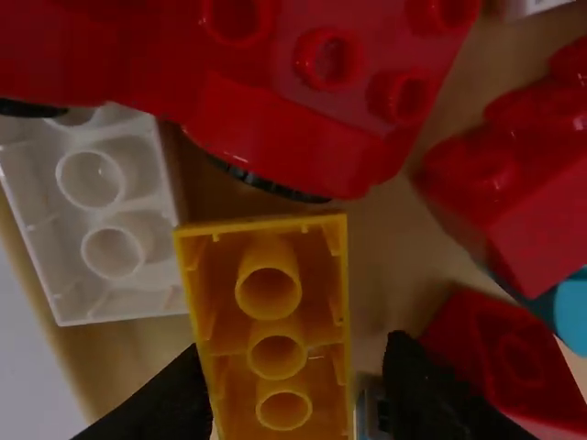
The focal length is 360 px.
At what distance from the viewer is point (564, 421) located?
8.1cm

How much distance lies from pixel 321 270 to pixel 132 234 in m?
0.04

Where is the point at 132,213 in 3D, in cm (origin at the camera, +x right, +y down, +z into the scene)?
(-3.6, -0.2, 7.5)

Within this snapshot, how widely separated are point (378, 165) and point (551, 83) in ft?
0.14

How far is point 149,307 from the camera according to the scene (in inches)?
3.22

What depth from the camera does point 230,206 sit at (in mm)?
87

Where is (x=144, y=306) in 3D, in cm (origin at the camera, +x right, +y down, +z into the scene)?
(-3.6, 1.9, 8.2)

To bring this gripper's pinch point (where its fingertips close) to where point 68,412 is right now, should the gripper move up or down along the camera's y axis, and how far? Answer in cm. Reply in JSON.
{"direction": "down", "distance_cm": 2.4}

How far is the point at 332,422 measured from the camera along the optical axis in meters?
0.09

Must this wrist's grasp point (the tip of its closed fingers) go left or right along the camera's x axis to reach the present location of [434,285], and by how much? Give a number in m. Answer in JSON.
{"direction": "right", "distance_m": 0.037}

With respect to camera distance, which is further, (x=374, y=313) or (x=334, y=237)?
(x=374, y=313)

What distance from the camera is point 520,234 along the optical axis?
0.06 metres

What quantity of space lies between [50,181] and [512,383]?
0.368 ft

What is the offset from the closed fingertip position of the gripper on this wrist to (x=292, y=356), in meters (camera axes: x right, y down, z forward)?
(-0.003, -0.005, -0.016)

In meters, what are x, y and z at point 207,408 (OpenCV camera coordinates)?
(-0.022, 0.044, 0.084)

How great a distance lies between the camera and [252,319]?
7.9cm

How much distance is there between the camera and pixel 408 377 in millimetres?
75

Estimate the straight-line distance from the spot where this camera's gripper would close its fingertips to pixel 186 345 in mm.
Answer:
34

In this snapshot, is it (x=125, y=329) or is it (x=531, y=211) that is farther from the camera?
(x=125, y=329)

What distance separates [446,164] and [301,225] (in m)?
0.03

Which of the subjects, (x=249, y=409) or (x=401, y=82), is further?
(x=249, y=409)

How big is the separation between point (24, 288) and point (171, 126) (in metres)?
0.05

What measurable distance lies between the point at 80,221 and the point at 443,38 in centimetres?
8.0

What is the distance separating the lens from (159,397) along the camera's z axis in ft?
0.20

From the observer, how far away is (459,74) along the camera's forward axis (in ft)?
0.26
